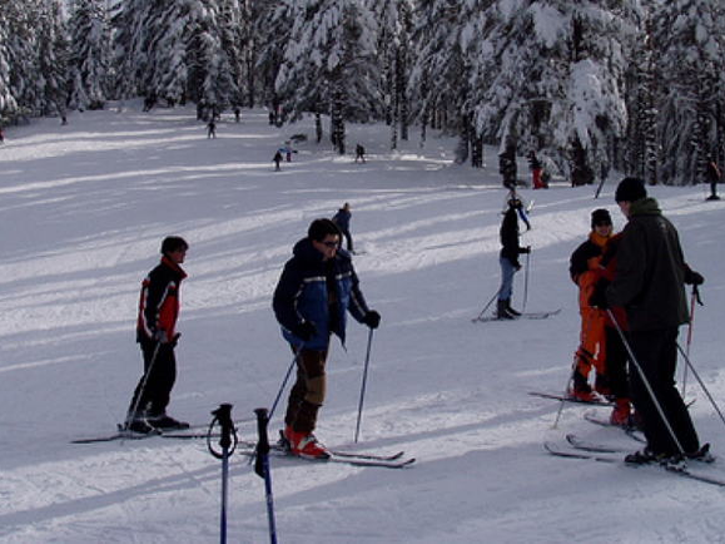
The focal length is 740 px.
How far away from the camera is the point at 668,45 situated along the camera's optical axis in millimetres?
35168

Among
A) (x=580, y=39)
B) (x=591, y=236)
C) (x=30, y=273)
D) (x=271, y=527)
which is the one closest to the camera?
(x=271, y=527)

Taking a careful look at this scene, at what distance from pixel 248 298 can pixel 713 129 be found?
31787 mm

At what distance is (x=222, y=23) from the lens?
5641cm

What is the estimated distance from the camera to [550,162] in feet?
89.1

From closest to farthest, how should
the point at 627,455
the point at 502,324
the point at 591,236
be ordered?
the point at 627,455, the point at 591,236, the point at 502,324

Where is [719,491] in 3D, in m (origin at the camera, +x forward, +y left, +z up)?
(4.53, -2.22, -1.37)

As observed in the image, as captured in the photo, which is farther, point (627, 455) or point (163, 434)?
point (163, 434)

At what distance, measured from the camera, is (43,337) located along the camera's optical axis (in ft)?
42.7

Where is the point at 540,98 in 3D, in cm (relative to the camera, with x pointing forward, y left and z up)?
(2607, -633, 617)

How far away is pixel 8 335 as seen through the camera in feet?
43.5

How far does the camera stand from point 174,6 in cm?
5387

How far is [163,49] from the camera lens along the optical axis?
54.5 metres

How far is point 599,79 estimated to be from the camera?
24.5 meters

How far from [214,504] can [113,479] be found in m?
1.13

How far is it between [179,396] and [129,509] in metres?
3.83

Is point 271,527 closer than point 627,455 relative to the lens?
Yes

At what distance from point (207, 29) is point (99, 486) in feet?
176

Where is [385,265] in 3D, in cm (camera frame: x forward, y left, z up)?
(1710, -53, 16)

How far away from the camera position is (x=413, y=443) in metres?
6.13

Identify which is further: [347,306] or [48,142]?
[48,142]

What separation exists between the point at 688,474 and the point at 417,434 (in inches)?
91.2

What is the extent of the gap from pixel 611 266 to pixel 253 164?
32.5m
